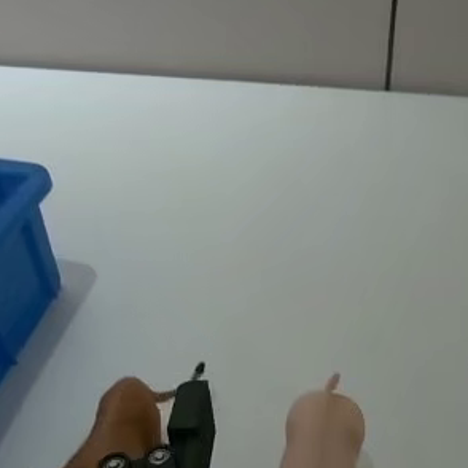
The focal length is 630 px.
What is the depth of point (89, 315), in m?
0.33
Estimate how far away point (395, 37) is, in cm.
52.2
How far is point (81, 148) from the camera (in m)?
0.46
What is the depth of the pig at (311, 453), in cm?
23.4
